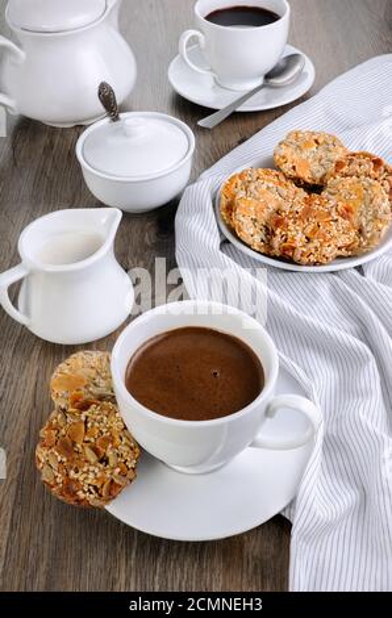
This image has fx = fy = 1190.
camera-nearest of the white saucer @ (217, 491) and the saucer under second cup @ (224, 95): the white saucer
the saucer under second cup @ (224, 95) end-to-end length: 13.5 cm
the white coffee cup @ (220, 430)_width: 10.5 cm
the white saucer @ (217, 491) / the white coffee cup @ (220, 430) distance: 5.8 cm
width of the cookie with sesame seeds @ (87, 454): 6.7 cm
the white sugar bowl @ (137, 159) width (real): 9.2 cm
